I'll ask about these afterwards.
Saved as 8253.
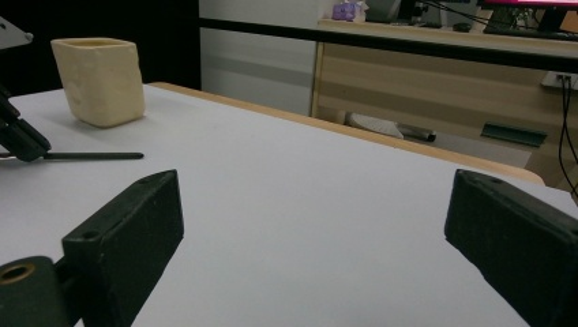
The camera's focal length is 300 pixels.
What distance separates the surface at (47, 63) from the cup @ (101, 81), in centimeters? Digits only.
69.4
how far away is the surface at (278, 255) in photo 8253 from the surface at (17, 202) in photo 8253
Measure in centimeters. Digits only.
24.0
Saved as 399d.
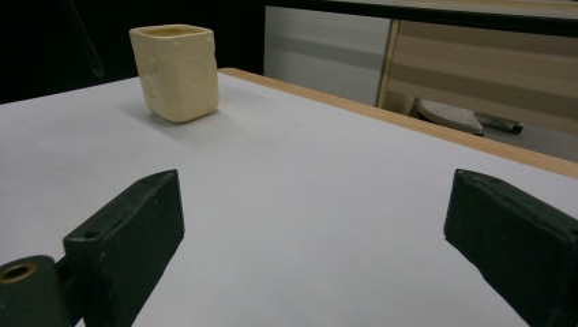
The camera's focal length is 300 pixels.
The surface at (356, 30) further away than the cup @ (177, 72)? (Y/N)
Y
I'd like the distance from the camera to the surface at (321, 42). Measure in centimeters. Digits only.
154.8
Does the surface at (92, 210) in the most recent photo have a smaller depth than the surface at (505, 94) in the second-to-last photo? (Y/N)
Y
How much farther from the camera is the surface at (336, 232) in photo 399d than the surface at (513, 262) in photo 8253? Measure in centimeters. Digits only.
16.2
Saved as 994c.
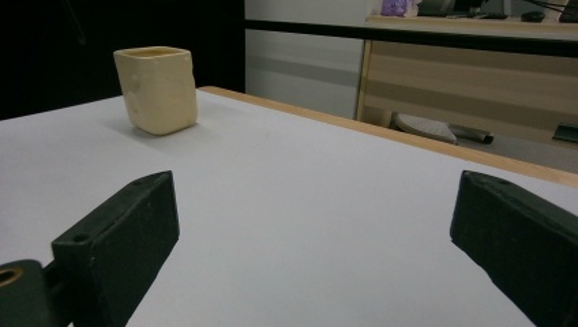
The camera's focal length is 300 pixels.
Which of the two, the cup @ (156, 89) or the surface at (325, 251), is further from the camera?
cup @ (156, 89)
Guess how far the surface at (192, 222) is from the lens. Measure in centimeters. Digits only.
26.1
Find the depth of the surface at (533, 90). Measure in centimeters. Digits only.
112.8
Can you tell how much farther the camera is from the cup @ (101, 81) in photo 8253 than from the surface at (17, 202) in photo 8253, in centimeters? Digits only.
12.5
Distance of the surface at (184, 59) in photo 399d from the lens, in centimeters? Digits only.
35.3
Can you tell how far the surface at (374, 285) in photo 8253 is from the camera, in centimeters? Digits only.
20.9
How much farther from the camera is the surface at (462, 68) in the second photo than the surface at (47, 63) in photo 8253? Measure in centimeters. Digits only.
37.6
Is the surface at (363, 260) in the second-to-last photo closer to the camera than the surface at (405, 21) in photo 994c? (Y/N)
Y
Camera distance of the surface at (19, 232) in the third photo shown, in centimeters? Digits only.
24.5
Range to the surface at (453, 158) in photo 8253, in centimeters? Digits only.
45.2
